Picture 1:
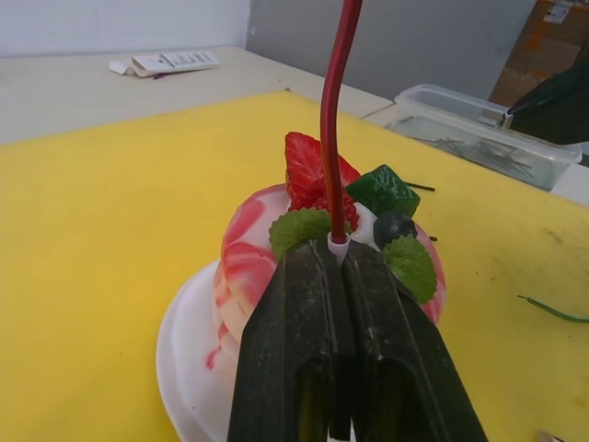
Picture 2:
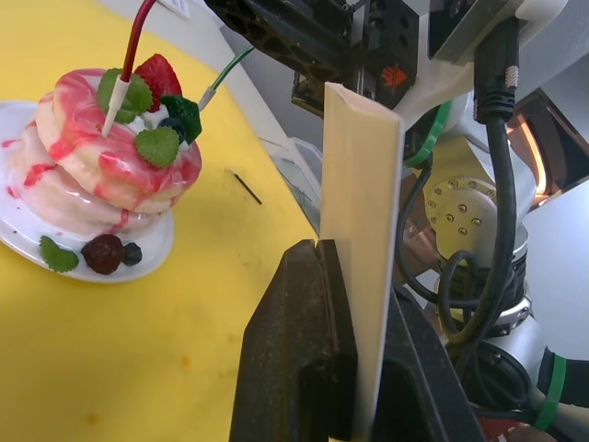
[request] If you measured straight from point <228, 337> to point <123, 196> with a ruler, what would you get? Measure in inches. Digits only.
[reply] 4.7
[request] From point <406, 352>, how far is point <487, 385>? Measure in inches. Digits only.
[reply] 10.5
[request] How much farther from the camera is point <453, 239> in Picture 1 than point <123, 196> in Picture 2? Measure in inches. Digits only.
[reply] 3.6
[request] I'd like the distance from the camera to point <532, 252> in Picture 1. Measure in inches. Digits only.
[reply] 10.7
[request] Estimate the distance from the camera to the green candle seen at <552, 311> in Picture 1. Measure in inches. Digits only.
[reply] 8.6
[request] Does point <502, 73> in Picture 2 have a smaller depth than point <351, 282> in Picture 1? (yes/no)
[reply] no
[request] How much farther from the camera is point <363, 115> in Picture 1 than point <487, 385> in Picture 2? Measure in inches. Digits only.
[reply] 10.6
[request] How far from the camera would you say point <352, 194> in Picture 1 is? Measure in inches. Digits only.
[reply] 4.7
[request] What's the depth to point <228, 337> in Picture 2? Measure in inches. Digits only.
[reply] 9.7
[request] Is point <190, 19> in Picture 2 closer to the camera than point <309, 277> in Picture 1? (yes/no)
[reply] no
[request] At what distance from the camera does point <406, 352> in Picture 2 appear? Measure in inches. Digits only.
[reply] 2.4
